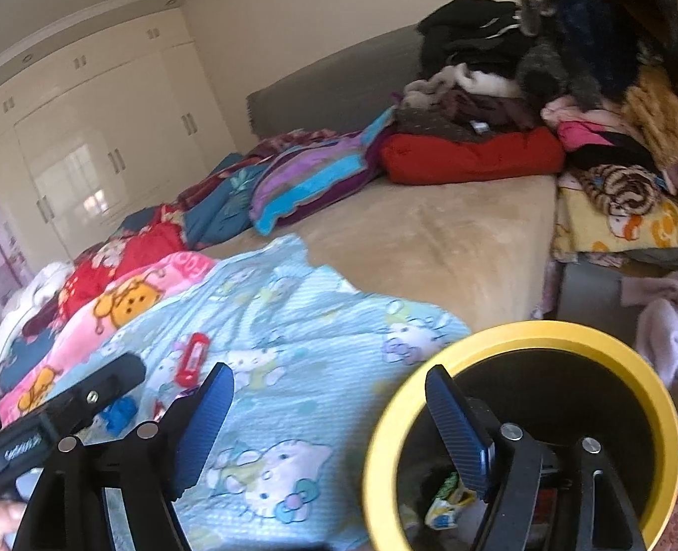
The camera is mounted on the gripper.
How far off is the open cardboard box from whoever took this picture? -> This image doesn't seem to have an open cardboard box in it.
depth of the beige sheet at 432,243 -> 51cm
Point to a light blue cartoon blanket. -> 312,312
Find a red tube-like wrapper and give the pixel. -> 193,355
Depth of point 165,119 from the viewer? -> 234cm
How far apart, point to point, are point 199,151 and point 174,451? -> 322cm
